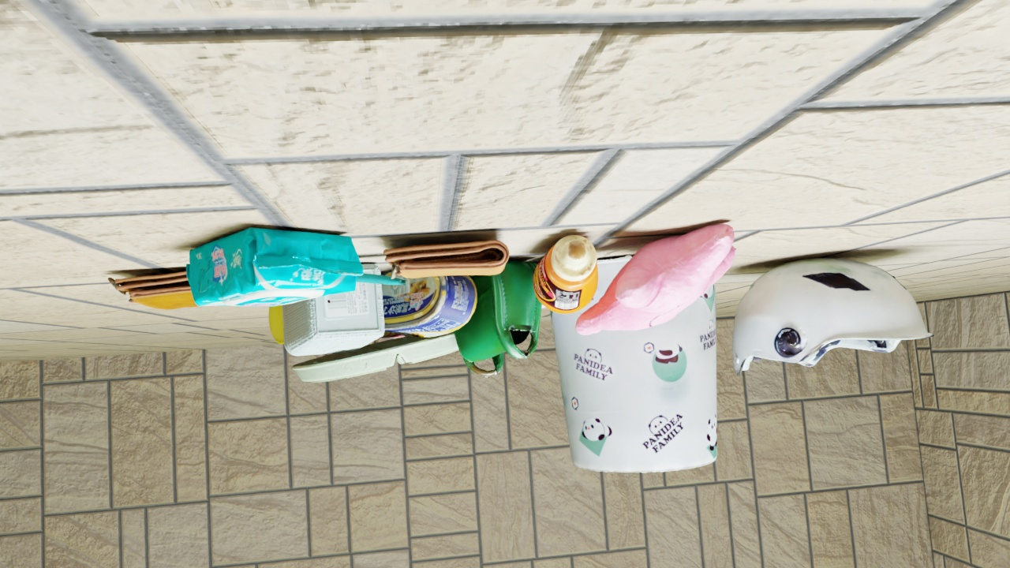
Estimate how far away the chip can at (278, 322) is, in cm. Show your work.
Edges: (269, 307), (397, 336)
True size parallel to the image plane ≈ 18.1 cm
Apparent size = √((397 − 269)² + (336 − 307)²) = 131 px
Focal length ≈ 720 px
Depth = focal length × true size ÷ apparent size = 720 × 18.1 ÷ 131 = 99.5 cm
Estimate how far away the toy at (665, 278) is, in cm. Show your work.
Edges: (587, 334), (727, 224)
True size parallel to the image plane ≈ 17.8 cm
Apparent size = √((727 − 587)² + (334 − 224)²) = 178 px
Depth = focal length × true size ÷ apparent size = 720 × 17.8 ÷ 178 = 72.0 cm
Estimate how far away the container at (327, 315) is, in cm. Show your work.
Edges: (282, 330), (384, 311)
True size parallel to the image plane ≈ 11.1 cm
Apparent size = √((384 − 282)² + (330 − 311)²) = 104 px
Depth = focal length × true size ÷ apparent size = 720 × 11.1 ÷ 104 = 76.8 cm
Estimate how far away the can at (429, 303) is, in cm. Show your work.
Edges: (383, 309), (476, 305)
True size parallel to the image plane ≈ 10.5 cm
Apparent size = √((476 − 383)² + (309 − 305)²) = 93 px
Depth = focal length × true size ÷ apparent size = 720 × 10.5 ÷ 93 = 81.3 cm
